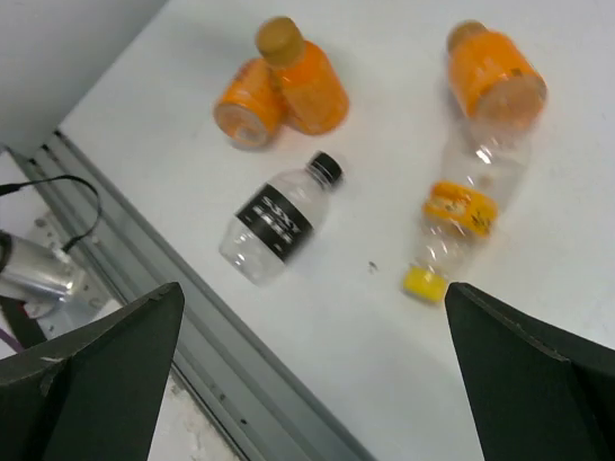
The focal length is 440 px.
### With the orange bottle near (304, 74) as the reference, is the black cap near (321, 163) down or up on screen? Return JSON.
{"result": "down"}

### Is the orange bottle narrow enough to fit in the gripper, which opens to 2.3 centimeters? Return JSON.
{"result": false}

